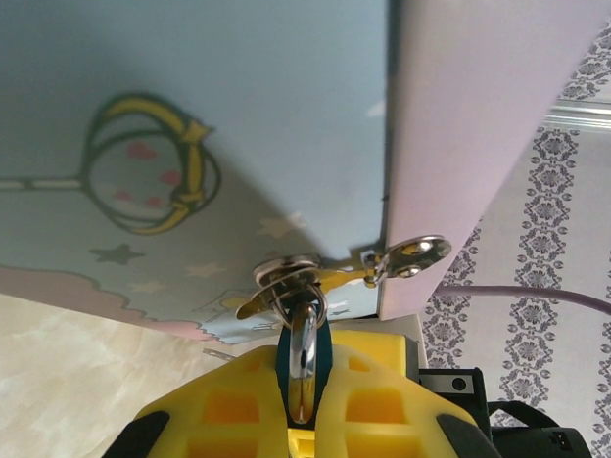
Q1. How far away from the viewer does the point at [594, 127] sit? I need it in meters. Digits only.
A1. 0.672

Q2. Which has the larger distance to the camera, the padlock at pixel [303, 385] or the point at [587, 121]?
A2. point at [587, 121]

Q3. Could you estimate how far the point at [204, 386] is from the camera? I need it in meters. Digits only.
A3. 0.073

